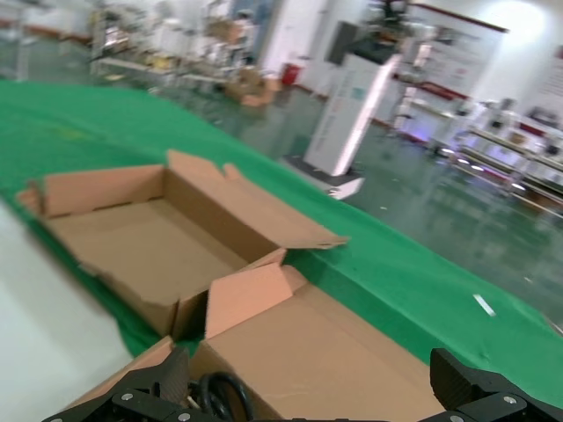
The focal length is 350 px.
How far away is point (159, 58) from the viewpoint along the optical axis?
459.3 centimetres

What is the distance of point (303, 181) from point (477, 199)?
4548 millimetres

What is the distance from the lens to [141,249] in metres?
0.428

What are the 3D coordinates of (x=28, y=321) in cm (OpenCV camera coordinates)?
(-22.7, 9.7, 30.3)

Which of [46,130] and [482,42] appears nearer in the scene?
[46,130]

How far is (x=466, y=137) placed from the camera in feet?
17.972

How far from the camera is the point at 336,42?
6.189 m

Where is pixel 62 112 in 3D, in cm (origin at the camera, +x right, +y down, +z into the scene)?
(-45.3, -20.6, 70.1)

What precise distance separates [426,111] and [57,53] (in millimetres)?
5355

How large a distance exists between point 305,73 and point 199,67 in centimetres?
238.7

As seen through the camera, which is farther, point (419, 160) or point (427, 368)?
point (419, 160)

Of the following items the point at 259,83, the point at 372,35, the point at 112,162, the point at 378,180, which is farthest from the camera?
the point at 259,83

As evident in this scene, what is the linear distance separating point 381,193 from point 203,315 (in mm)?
3336

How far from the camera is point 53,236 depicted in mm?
395

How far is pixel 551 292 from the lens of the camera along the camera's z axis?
9.316ft

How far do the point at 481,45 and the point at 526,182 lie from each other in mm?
2246

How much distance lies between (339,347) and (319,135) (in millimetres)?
2280

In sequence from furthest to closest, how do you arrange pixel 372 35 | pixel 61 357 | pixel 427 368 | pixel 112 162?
pixel 372 35
pixel 112 162
pixel 427 368
pixel 61 357

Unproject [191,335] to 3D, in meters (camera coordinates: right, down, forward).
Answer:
(-0.092, 0.122, 0.343)

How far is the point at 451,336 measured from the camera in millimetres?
488

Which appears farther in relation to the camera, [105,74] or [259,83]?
[259,83]

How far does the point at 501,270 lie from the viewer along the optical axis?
289.5 centimetres

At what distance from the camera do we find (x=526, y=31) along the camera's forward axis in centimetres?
507.8
